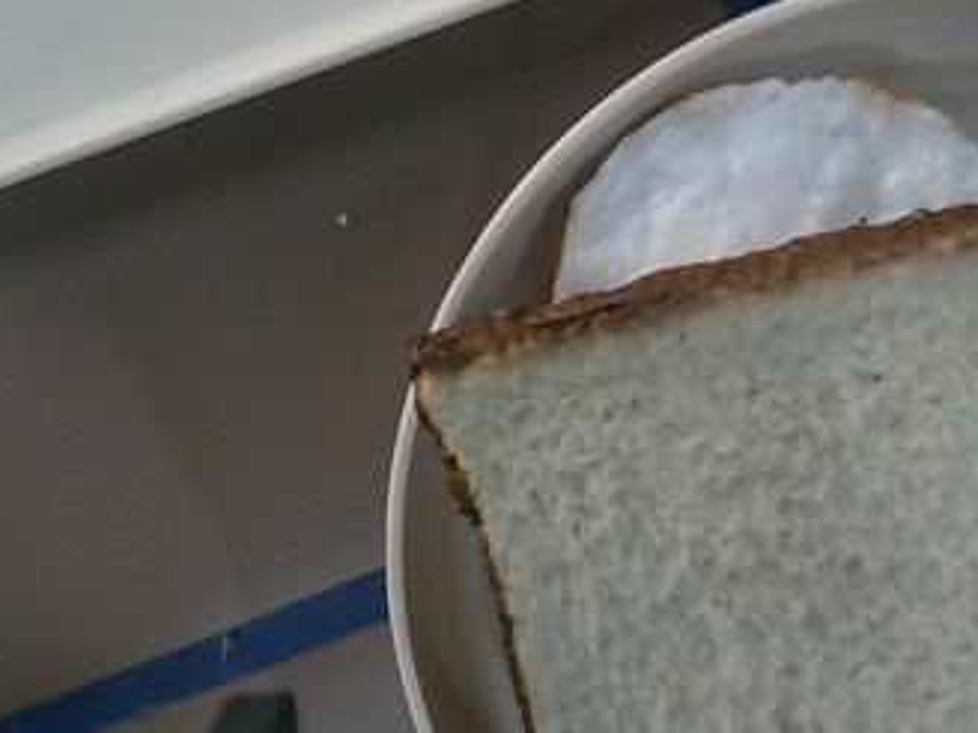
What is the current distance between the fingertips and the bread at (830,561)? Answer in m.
0.07
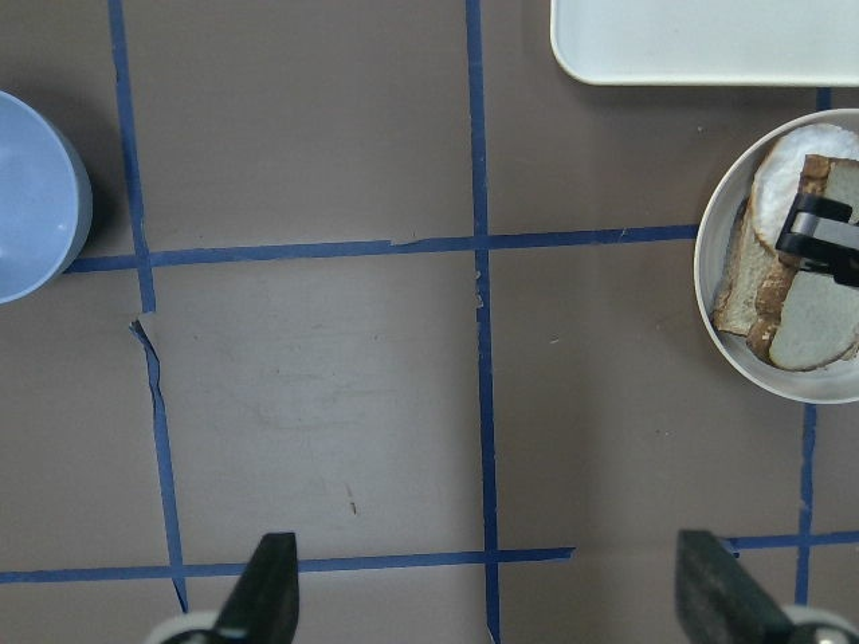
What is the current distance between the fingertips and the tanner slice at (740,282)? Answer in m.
0.34
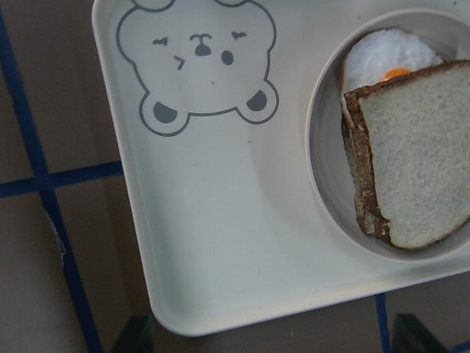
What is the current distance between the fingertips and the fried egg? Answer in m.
0.21
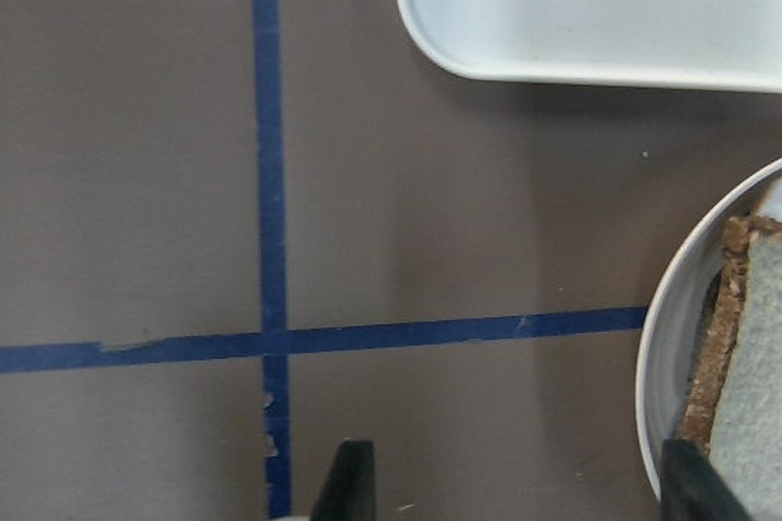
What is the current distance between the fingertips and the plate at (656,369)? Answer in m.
0.13
